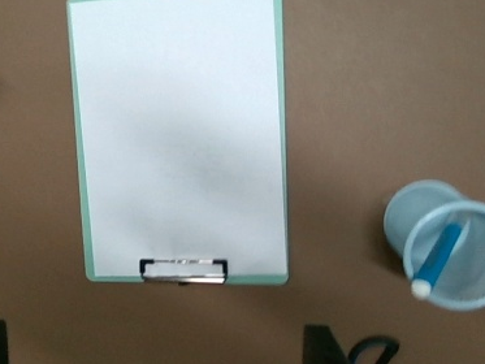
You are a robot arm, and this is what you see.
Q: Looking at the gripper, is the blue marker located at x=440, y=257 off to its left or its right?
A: right
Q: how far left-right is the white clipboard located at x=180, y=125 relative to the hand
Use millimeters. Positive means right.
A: 1
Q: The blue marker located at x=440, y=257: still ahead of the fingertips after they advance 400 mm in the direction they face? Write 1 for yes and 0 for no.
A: 0
